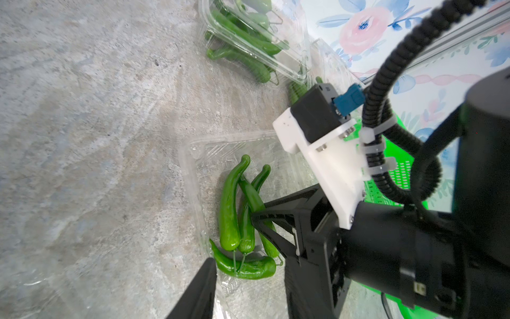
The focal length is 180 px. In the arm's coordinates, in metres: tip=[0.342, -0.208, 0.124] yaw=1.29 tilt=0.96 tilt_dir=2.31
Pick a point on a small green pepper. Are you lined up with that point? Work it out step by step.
Small green pepper: at (247, 245)
Going straight down, the gripper lands at: (185, 244)
Offset right in the image ≈ 0.057 m
Offset up in the image ≈ -0.002 m
Image right, in the arm's axes = (cos(yaw), sin(yaw)) = (cos(1.29), sin(1.29)) = (0.277, 0.961)
Image up, in the arm's axes = (-sin(yaw), cos(yaw)) = (-0.961, 0.277)
Move = offset right × image right + offset up × image up = 0.057 × (0.277, 0.961) + (-0.002) × (-0.961, 0.277) = (0.018, 0.054) m
Target = tip + move = (0.342, -0.208) + (0.018, 0.054) = (0.360, -0.154) m
Distance to move = √(0.018² + 0.054²) = 0.057 m
Lined up (within 0.02 m)? 0.057 ≥ 0.02, so no
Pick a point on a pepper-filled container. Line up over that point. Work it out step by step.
Pepper-filled container: at (245, 41)
Going straight down, the gripper lands at: (185, 244)
Offset right in the image ≈ 0.027 m
Offset up in the image ≈ 0.207 m
Image right, in the arm's axes = (cos(yaw), sin(yaw)) = (cos(1.29), sin(1.29)) = (0.277, 0.961)
Image up, in the arm's axes = (-sin(yaw), cos(yaw)) = (-0.961, 0.277)
Move = offset right × image right + offset up × image up = 0.027 × (0.277, 0.961) + 0.207 × (-0.961, 0.277) = (-0.191, 0.083) m
Target = tip + move = (0.342, -0.208) + (-0.191, 0.083) = (0.151, -0.125) m
Distance to move = √((-0.191)² + 0.083²) = 0.208 m
Lined up before the move (within 0.02 m)? 0.208 ≥ 0.02, so no
